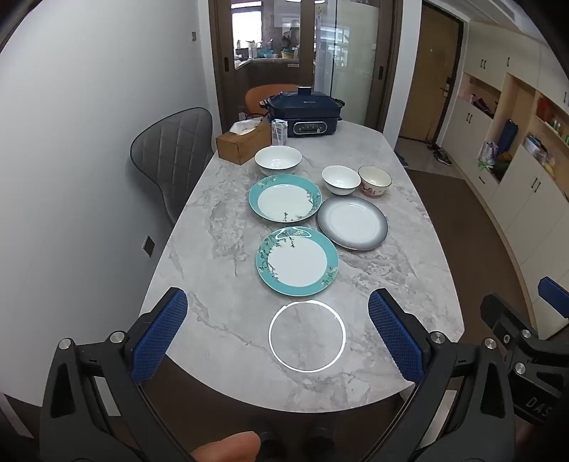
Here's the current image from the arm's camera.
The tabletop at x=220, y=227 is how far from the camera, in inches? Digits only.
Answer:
23.5
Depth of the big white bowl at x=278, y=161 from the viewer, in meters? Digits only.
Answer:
0.766
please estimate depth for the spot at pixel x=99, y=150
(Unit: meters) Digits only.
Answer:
0.623
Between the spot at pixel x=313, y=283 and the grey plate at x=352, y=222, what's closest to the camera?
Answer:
spot at pixel x=313, y=283
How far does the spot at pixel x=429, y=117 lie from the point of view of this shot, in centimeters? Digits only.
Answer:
246.4
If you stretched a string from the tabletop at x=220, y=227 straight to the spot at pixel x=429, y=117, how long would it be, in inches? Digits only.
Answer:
140.0
